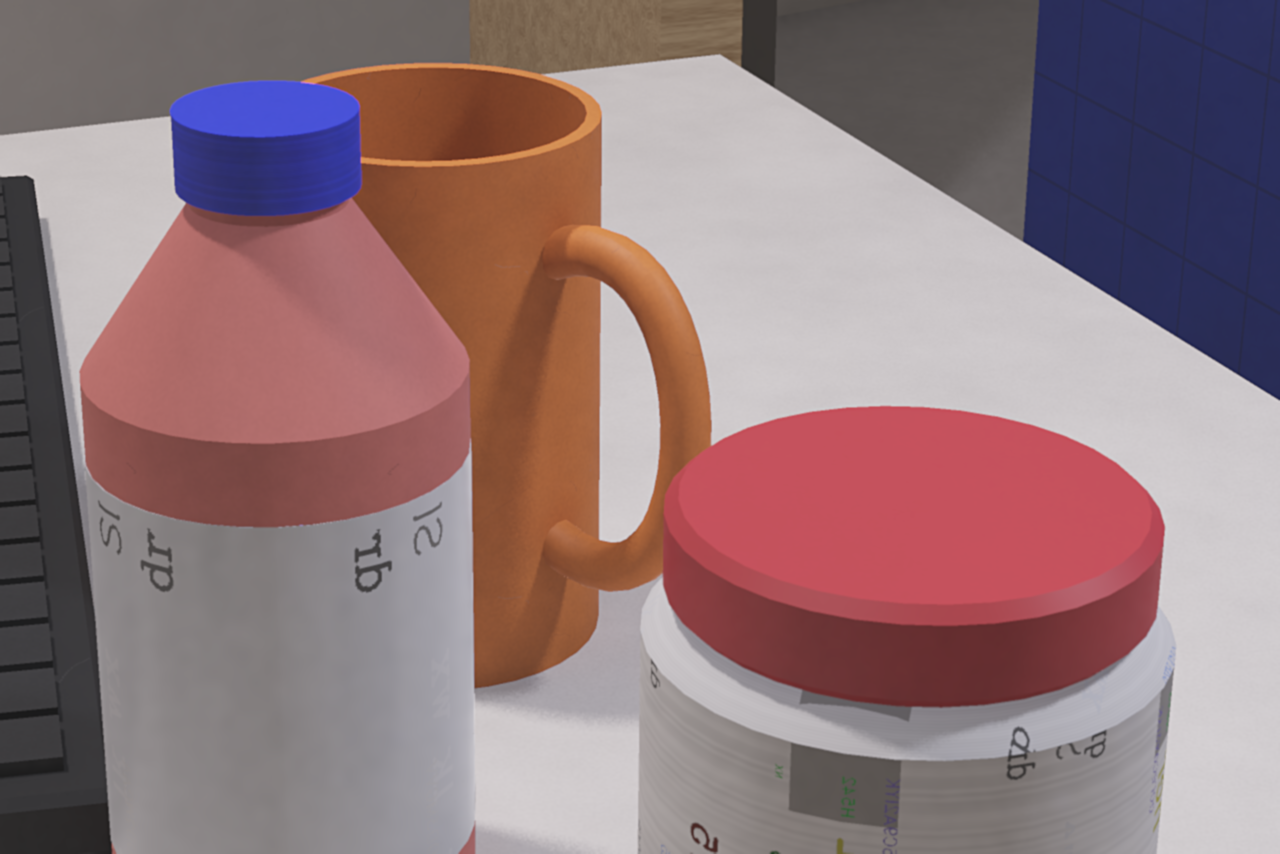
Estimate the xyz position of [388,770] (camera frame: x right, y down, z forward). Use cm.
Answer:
(-4.2, 5.7, 48.5)

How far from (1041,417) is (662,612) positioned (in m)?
0.333

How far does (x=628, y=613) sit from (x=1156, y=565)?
0.802ft

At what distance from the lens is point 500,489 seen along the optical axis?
1.896ft

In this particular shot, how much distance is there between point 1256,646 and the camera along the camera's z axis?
2.015ft

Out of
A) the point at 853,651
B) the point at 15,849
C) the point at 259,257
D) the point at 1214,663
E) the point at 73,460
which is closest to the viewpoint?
the point at 853,651

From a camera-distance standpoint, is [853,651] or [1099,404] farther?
[1099,404]

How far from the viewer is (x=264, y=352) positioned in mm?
457

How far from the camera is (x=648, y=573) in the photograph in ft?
1.885

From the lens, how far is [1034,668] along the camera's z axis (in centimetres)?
37.8

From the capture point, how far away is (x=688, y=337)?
55.2cm

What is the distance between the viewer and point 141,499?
0.465 metres

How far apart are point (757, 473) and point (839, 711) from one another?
0.043 meters

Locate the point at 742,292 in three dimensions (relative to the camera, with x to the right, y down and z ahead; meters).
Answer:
(0.028, -0.037, 0.803)

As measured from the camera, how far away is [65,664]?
1.874 ft

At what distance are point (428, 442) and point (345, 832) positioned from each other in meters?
0.068

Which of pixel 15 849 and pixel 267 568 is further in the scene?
pixel 15 849
